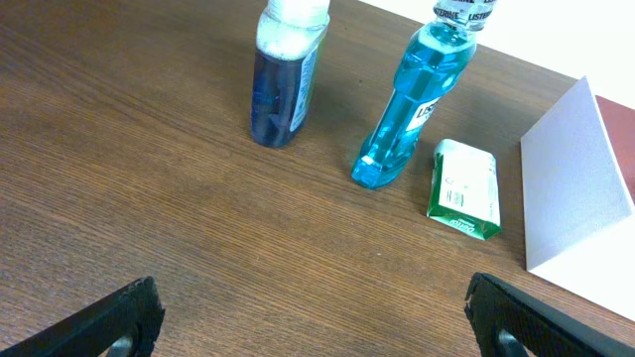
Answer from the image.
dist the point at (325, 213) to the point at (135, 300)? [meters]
0.185 metres
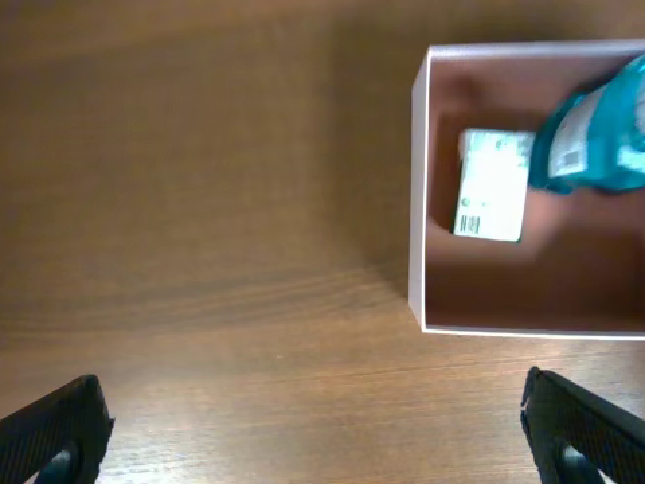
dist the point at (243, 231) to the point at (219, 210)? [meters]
0.031 metres
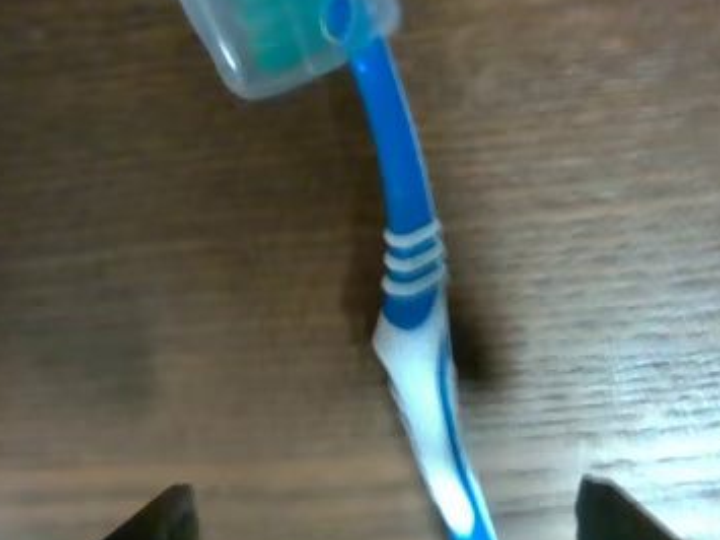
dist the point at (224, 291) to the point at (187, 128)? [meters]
0.027 metres
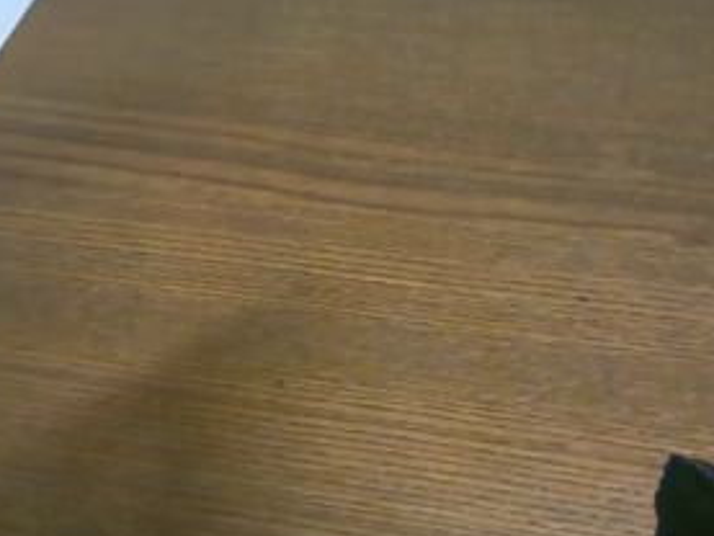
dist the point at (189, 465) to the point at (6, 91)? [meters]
0.161 metres
